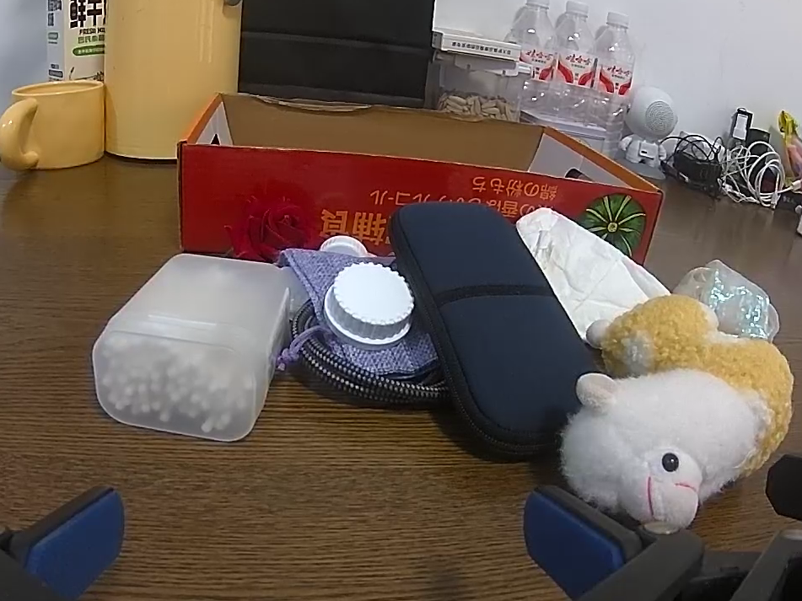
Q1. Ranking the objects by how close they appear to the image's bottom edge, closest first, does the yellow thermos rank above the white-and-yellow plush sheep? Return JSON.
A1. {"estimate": "no"}

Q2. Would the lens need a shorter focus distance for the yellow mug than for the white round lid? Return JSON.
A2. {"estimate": "no"}

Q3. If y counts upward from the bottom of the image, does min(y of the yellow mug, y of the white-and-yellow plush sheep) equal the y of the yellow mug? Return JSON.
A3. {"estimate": "no"}

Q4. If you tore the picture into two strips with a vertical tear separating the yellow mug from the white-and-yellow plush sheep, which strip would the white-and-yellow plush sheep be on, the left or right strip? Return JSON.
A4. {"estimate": "right"}

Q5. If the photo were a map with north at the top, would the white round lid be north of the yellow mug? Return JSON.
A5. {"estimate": "no"}

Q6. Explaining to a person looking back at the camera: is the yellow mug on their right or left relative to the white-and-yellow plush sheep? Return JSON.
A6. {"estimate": "right"}

